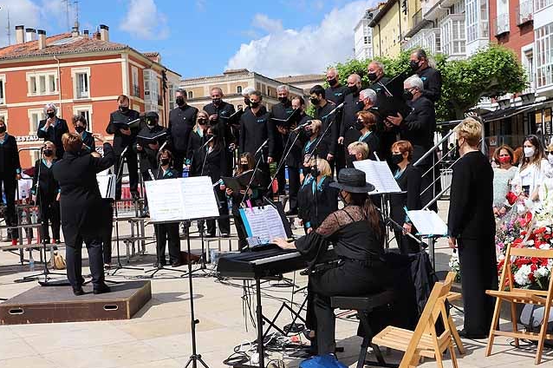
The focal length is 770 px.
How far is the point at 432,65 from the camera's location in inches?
459

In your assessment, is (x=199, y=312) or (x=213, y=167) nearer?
(x=199, y=312)

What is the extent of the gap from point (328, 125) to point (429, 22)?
47.6 m

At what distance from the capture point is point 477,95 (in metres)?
38.5

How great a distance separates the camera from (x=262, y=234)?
656cm

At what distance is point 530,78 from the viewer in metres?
37.5

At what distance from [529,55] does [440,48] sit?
17.5 metres

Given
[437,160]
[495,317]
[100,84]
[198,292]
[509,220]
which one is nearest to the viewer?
[495,317]

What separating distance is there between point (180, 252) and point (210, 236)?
1590 millimetres

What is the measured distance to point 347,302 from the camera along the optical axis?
592cm

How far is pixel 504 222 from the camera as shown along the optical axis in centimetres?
842

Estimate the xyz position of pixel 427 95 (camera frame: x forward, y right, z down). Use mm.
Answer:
(10910, 2155, -1253)

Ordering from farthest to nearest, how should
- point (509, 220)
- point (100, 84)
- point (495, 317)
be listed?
point (100, 84), point (509, 220), point (495, 317)

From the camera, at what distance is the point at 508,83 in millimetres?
36899

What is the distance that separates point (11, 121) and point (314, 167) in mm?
59297

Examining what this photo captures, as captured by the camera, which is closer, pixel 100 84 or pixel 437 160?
pixel 437 160

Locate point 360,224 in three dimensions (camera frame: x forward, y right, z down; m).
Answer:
(6.04, 0.66, 0.32)

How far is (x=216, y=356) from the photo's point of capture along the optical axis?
679cm

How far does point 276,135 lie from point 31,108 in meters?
53.1

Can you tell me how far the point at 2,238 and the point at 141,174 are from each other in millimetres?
4598

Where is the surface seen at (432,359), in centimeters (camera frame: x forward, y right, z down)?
(645, 132, 148)

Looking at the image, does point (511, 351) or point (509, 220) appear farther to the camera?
point (509, 220)

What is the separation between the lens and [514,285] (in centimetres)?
747
